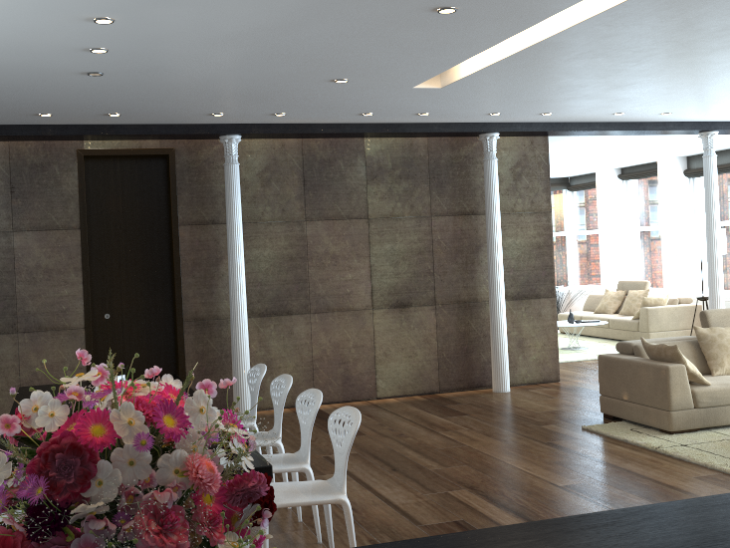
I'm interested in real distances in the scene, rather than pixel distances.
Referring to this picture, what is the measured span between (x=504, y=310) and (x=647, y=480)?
4.02 m

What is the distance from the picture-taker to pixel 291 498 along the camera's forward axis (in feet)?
14.2

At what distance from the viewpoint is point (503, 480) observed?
6245 millimetres

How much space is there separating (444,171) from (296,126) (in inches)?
76.4

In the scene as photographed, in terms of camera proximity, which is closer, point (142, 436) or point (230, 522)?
point (142, 436)

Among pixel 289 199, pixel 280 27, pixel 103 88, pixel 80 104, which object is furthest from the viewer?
pixel 289 199

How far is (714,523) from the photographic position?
2.21 m

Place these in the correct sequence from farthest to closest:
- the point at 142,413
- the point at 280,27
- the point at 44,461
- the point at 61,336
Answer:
the point at 61,336 → the point at 280,27 → the point at 142,413 → the point at 44,461

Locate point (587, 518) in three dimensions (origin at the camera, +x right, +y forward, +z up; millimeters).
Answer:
(559, 2281, -617)

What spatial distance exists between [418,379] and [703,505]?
7652 millimetres

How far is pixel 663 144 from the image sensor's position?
13141 mm

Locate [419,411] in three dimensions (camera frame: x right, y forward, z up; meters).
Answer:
(0.55, 9.04, -1.39)

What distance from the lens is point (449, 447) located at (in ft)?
24.0

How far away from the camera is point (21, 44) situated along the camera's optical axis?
523 cm

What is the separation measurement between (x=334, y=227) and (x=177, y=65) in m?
3.84

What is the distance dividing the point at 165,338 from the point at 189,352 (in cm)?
35

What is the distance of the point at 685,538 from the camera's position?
211 cm

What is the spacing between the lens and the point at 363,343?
977cm

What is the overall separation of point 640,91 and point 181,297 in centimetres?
492

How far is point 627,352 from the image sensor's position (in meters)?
8.21

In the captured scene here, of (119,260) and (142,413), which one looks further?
(119,260)

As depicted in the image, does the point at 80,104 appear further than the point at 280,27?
Yes

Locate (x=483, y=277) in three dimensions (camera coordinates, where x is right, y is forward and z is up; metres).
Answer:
(1.36, 10.24, -0.04)
